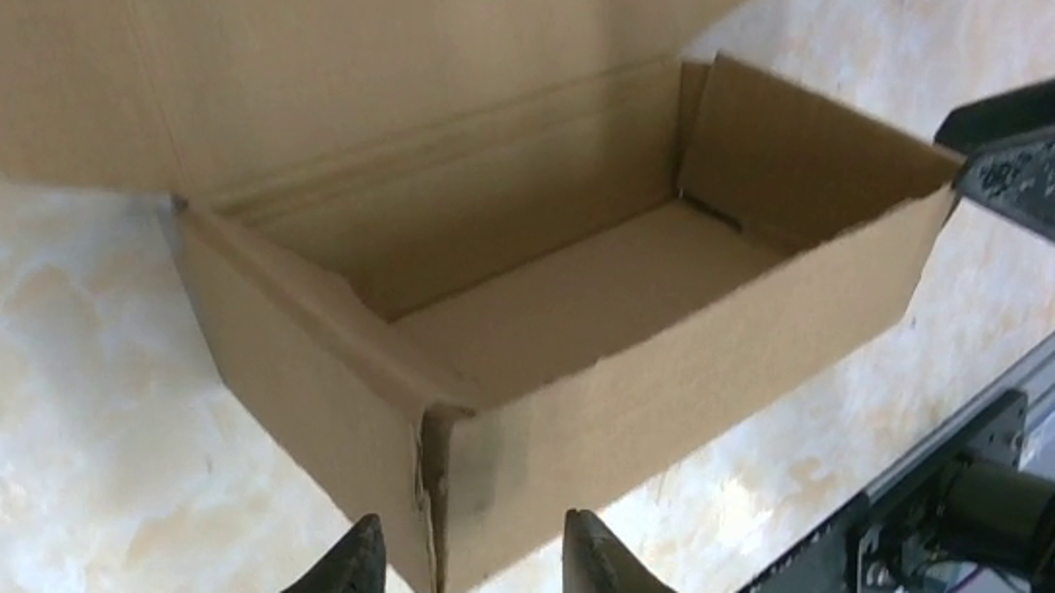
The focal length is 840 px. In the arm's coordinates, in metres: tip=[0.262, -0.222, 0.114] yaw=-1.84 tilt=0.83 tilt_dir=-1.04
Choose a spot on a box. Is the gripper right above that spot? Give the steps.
Box: at (547, 237)
Spot straight below the gripper: (458, 519)
Offset right in the picture: about 0.104 m
Offset up in the picture: about 0.038 m
Picture right, in the arm's axes = (cos(yaw), sin(yaw)) = (cos(-1.84), sin(-1.84)) = (-0.266, -0.964)
Picture up, in the arm's axes = (-sin(yaw), cos(yaw)) = (0.964, -0.266)
Move = offset right * picture right + offset up * picture up = 0.104 * (-0.266, -0.964) + 0.038 * (0.964, -0.266) = (0.009, -0.110) m
Target = tip + move = (0.262, -0.222) + (0.009, -0.110) = (0.271, -0.332) m
Distance to move = sqrt(0.009^2 + (-0.110)^2) = 0.110 m
Lined up (within 0.02 m)? 0.110 >= 0.02, so no
